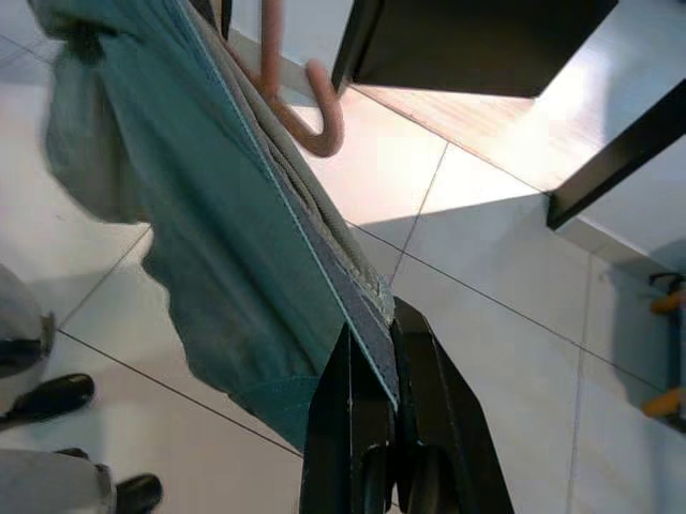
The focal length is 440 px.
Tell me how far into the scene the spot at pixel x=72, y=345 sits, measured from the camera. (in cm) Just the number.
82.3

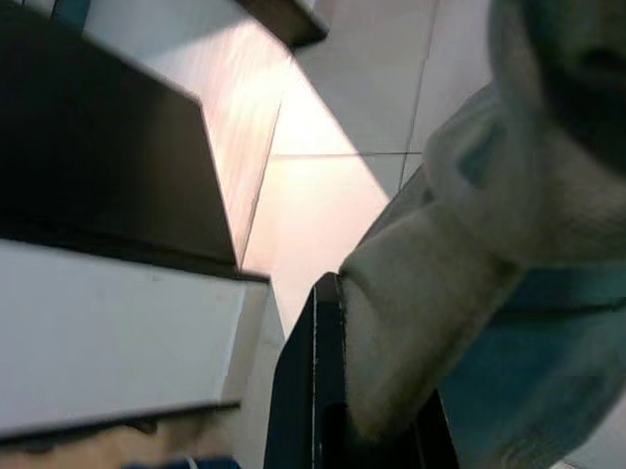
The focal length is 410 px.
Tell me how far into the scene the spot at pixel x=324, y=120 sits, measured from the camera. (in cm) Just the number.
107.5

